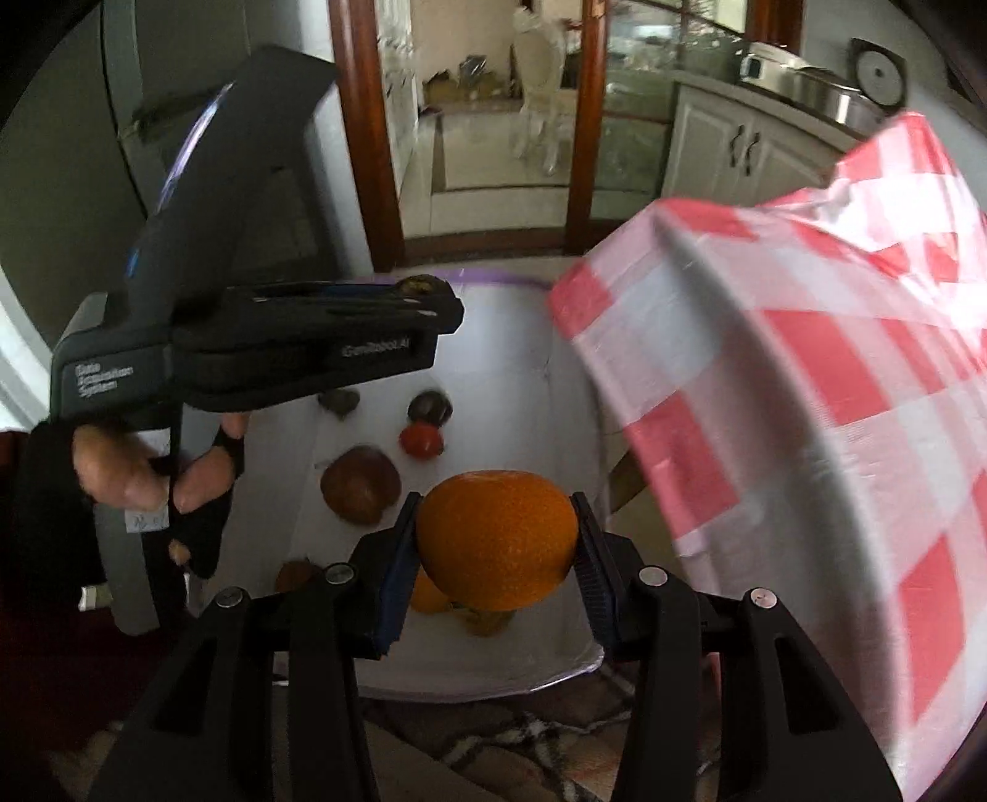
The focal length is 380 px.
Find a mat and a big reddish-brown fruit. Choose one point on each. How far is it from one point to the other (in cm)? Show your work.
Mat: at (506, 345), depth ≈ 38.3 cm
Big reddish-brown fruit: at (361, 485), depth ≈ 27.0 cm
Difference across the image ≈ 16.6 cm
Depth difference = 38.3 − 27.0 = 11.3 cm
Straight-line distance = √(difference across the image² + depth difference²) = √(16.6² + 11.3²) = 20.1 cm
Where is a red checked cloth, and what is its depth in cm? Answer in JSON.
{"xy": [802, 383], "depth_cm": 9.9}
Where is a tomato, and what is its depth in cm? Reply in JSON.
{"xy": [421, 440], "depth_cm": 32.8}
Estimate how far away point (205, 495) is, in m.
0.104
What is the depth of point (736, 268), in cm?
13.7
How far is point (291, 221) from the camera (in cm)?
111.3
